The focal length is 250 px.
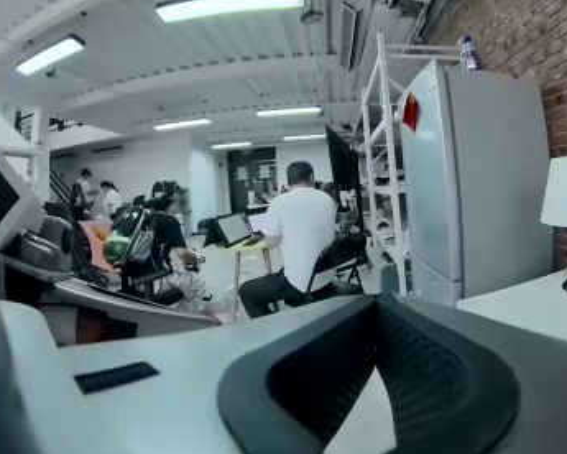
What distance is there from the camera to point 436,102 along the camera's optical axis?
0.67 m

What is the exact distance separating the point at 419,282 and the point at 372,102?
1725mm

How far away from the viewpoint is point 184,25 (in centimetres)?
226.1

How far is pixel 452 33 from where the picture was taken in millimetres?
1180

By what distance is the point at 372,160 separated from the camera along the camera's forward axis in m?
2.13

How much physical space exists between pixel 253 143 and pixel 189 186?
1.49 meters

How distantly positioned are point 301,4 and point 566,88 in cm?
184.0

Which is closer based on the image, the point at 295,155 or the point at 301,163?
the point at 301,163

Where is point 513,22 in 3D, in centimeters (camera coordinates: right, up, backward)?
(106.6, 100.6, -59.2)

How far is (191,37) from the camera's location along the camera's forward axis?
2.50 m

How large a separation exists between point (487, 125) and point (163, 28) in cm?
323.0

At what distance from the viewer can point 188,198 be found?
486.3 cm

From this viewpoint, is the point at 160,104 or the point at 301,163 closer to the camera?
the point at 301,163

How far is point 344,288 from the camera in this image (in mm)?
1587

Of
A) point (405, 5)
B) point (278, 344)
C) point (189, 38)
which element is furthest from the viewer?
point (189, 38)

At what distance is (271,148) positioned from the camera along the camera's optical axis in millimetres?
4200

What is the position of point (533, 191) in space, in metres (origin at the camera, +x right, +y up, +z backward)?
(0.947, 0.092, -0.635)

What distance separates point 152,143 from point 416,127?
210.16 inches

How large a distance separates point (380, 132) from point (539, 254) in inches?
46.98

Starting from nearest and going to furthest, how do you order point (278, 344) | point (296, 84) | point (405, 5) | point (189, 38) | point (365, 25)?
point (278, 344) < point (405, 5) < point (365, 25) < point (189, 38) < point (296, 84)

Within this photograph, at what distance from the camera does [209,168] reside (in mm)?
4726

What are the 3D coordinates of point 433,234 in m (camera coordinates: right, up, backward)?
(0.583, -0.051, -0.877)

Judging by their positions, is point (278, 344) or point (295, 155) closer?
point (278, 344)
